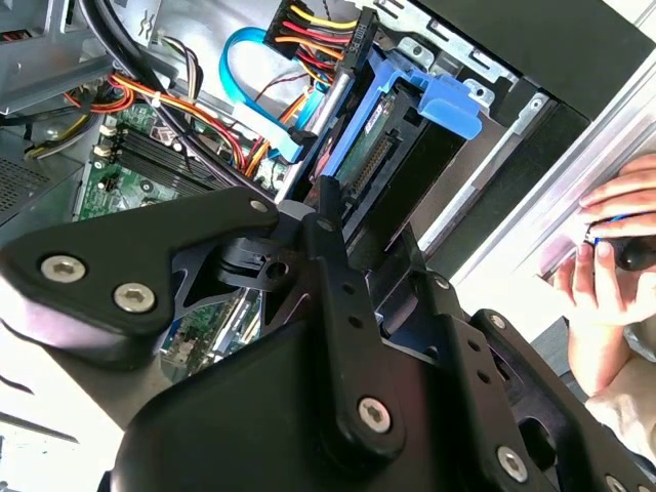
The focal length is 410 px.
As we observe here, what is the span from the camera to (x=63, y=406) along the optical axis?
65mm

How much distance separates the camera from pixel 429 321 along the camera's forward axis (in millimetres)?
108

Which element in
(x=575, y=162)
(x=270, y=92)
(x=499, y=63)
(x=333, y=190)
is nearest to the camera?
(x=333, y=190)

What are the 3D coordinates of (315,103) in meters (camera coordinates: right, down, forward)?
(-0.008, -0.090, 0.258)

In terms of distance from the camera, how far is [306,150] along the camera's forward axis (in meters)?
0.164

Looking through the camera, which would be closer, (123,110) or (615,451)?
(615,451)

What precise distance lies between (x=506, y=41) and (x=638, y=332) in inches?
21.56

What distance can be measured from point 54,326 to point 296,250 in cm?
6.1

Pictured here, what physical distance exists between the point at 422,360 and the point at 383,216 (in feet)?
0.190

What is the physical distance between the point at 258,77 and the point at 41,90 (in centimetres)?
15.7

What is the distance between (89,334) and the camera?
0.204 ft

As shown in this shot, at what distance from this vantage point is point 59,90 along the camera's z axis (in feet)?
0.801

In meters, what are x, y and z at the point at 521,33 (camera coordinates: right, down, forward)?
(0.078, -0.084, 0.161)

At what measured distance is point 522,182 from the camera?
19.4 cm

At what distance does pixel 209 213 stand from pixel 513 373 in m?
0.088

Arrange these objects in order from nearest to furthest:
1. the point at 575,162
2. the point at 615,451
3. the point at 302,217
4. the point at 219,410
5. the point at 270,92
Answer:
the point at 219,410, the point at 615,451, the point at 302,217, the point at 270,92, the point at 575,162

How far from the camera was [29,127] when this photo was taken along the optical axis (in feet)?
1.145

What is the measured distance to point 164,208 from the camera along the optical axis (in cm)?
9.2

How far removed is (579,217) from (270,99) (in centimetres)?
31.2

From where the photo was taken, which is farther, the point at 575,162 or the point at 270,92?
the point at 575,162

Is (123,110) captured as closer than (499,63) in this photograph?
No

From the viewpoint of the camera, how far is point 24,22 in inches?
7.70

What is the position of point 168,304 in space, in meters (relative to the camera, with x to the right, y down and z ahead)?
(-0.028, 0.011, 0.070)
